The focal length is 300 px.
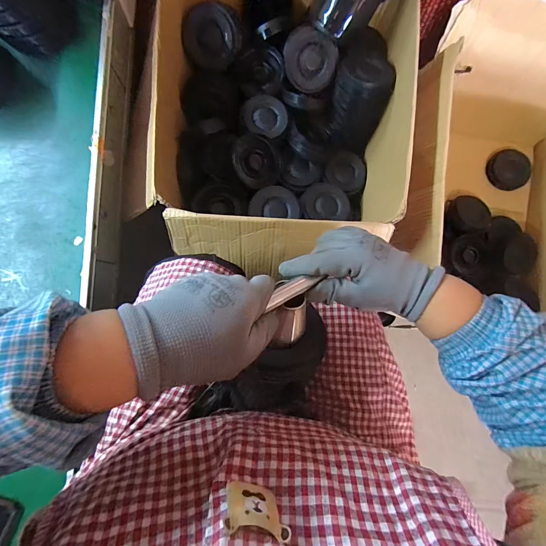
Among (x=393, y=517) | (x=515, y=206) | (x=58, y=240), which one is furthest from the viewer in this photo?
(x=515, y=206)

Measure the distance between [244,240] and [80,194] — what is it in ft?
0.906

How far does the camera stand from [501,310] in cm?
26.5

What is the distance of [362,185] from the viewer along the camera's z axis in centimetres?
76.9

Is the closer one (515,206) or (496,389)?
(496,389)

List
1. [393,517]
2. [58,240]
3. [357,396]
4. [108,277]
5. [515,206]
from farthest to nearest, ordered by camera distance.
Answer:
[515,206] → [108,277] → [58,240] → [357,396] → [393,517]

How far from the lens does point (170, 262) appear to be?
1.369 feet

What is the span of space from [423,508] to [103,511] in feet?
0.719

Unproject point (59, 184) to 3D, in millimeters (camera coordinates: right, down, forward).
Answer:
(-343, -143, 474)

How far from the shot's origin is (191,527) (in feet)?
0.643

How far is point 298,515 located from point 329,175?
71.3cm

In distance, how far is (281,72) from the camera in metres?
0.747

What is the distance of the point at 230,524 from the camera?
0.578 feet

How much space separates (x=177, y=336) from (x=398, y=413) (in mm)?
346

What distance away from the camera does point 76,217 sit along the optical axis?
47.7 cm

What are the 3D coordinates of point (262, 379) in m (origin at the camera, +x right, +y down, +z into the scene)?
(-0.013, 0.133, 0.368)

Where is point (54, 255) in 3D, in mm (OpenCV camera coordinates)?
(-347, -28, 468)

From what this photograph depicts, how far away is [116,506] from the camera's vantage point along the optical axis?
0.205m

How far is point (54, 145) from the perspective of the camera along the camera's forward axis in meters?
0.482

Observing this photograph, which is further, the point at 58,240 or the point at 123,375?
the point at 58,240

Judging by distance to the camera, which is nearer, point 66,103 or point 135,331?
point 135,331

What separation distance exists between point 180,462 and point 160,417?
0.134 m

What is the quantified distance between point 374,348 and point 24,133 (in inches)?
25.17
